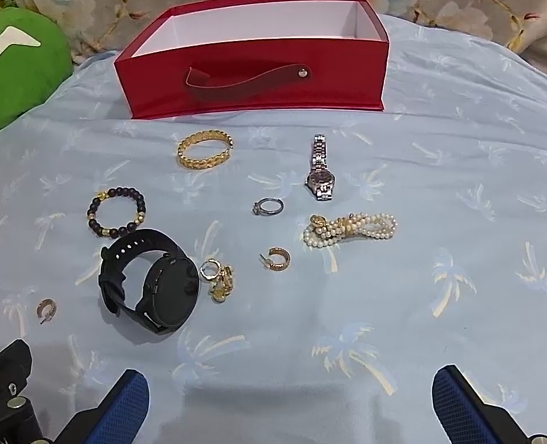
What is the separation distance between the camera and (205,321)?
0.218 metres

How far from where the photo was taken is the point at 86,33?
2.031 ft

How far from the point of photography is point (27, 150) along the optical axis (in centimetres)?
43.0

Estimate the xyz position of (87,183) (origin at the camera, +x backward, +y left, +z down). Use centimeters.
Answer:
(-34.3, 19.9, -4.8)

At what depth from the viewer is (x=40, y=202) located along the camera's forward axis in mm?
332

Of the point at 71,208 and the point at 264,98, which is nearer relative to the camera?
the point at 71,208

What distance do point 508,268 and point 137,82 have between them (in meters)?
0.443

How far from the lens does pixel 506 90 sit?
1.573 ft

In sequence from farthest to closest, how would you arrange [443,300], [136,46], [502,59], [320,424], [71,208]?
[502,59] > [136,46] > [71,208] > [443,300] > [320,424]

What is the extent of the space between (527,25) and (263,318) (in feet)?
2.478

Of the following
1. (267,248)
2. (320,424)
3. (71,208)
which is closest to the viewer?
(320,424)

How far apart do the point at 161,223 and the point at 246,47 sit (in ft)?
0.714

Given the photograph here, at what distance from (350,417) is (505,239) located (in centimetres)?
20.1

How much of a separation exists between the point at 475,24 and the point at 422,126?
1.391ft

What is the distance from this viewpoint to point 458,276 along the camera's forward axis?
0.230m

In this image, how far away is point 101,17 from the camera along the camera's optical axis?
0.591 meters

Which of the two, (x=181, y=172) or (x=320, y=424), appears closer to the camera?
(x=320, y=424)

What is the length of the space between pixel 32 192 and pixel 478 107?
59.7 cm

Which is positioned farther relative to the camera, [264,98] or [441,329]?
[264,98]

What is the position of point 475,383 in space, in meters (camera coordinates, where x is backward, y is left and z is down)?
(-0.172, -0.123, 0.094)

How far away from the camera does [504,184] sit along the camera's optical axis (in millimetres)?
307

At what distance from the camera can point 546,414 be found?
0.148m

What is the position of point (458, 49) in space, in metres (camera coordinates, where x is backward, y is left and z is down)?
(-0.519, -0.319, -0.323)
